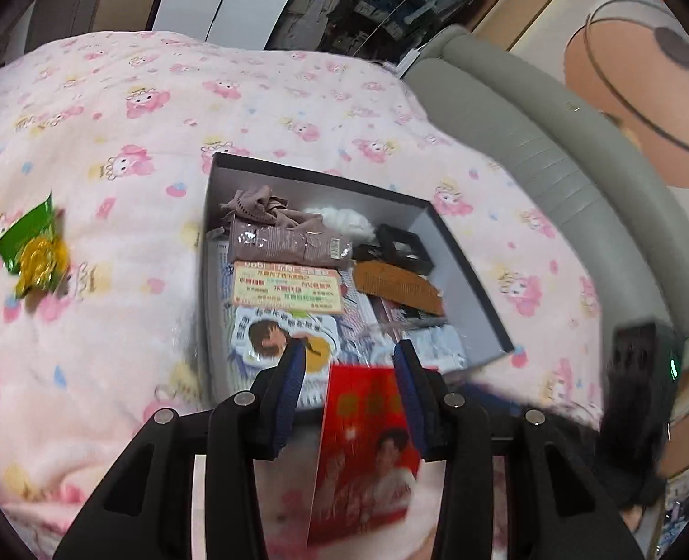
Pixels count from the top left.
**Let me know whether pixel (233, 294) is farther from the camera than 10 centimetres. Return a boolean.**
True

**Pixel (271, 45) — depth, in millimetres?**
1220

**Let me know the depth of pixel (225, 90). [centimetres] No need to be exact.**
42

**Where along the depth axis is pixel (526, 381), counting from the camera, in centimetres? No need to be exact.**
29

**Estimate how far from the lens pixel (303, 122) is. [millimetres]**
503

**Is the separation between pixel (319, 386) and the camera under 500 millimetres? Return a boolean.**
True

